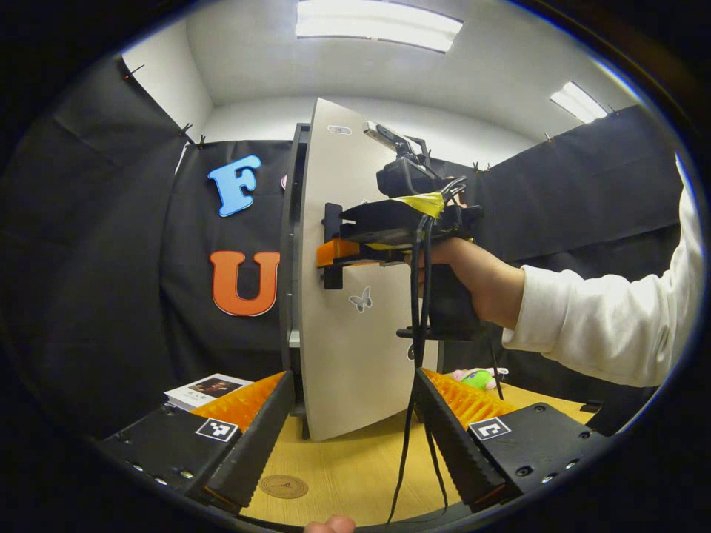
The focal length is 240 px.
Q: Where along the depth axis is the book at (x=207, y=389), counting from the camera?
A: 471 millimeters or so.
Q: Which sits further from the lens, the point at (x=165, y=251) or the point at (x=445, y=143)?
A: I'd go with the point at (x=445, y=143).
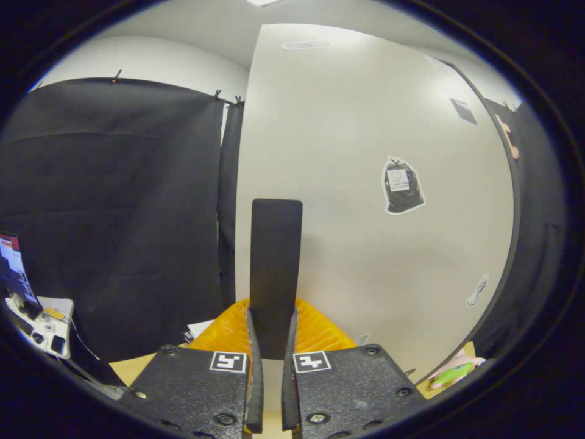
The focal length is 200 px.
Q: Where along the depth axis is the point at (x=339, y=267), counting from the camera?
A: 149 millimeters or so.
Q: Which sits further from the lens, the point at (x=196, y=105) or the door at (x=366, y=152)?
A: I'd go with the point at (x=196, y=105).
